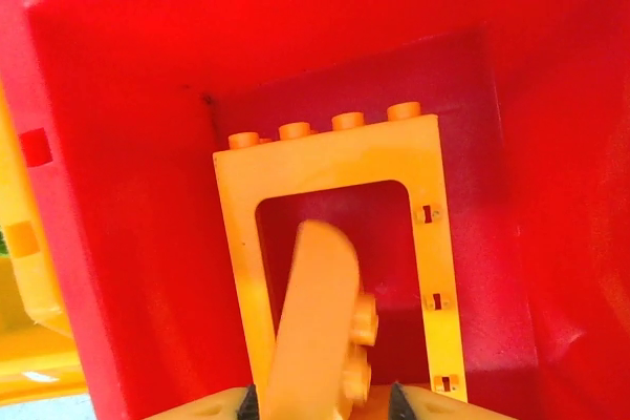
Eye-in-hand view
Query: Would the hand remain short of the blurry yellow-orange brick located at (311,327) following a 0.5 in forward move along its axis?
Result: Yes
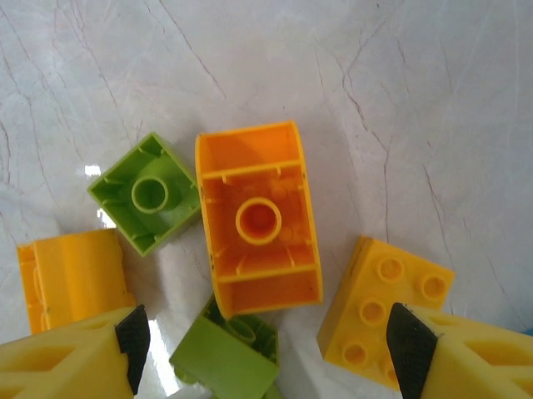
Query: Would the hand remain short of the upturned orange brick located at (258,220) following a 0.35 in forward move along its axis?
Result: Yes
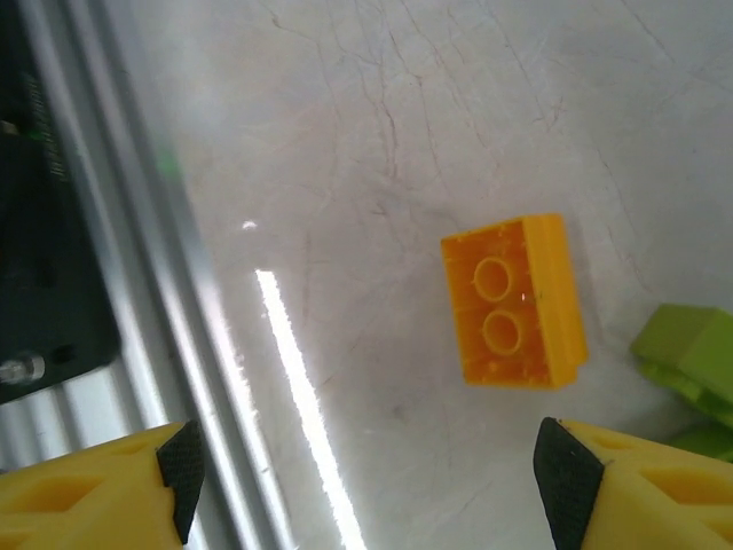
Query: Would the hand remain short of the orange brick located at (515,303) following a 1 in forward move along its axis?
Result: Yes
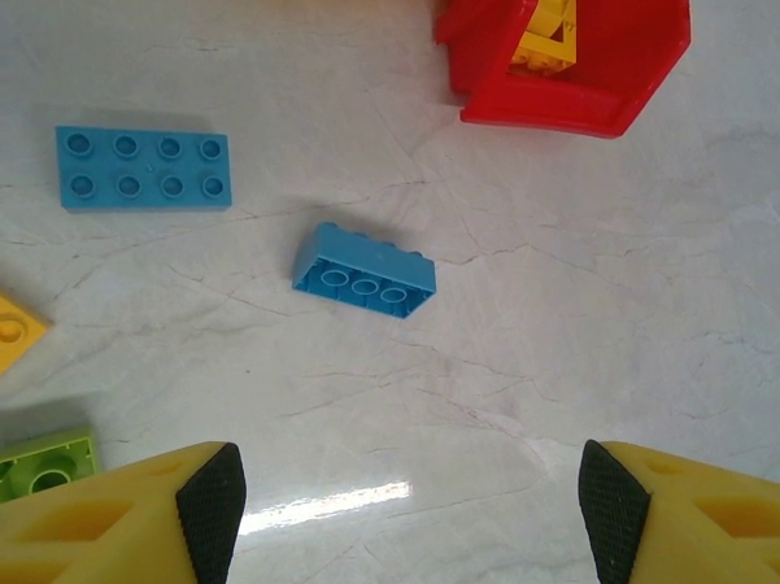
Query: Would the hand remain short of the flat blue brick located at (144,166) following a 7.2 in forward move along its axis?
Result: No
